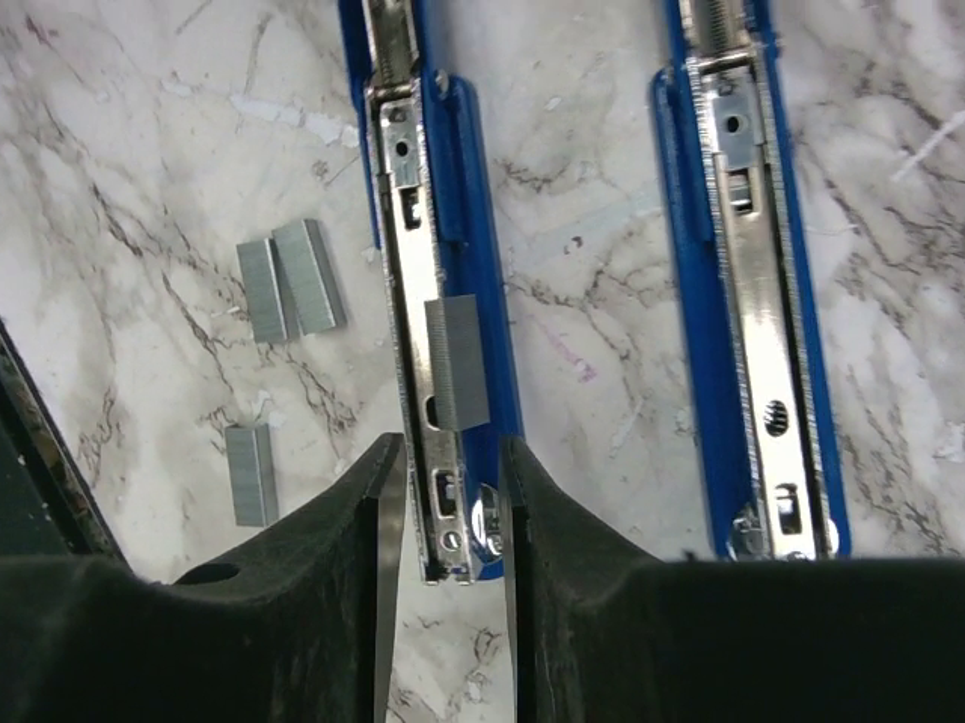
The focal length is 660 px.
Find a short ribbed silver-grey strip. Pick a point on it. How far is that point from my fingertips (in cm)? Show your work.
Where the fingertips would meet: pixel (455, 448), depth ≈ 14.9 cm
Short ribbed silver-grey strip: pixel (450, 312), depth ≈ 17.0 cm
Forward = object depth − fingertip depth = 17.0 − 14.9 = 2.1 cm
Right of the fingertips ≈ -0.2 cm
Down from the fingertips ≈ -3.3 cm
Distance = √(forward² + right² + down²) = √(2.1² + (-0.2)² + (-3.3)²) = 3.9 cm
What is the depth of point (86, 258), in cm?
23.4
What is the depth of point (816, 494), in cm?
16.0
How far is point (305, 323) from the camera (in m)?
0.209
